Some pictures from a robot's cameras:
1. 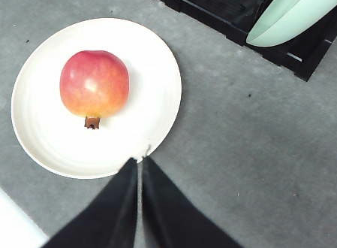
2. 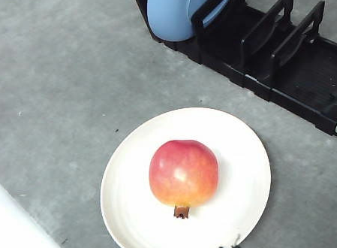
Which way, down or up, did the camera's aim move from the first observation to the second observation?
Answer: up
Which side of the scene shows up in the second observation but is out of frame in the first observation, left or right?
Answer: left
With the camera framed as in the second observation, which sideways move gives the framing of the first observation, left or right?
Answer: right
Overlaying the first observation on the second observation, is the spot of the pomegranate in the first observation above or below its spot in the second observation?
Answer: above
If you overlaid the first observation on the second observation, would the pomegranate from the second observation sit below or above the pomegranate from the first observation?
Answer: below
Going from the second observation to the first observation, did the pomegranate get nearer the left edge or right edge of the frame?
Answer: left edge
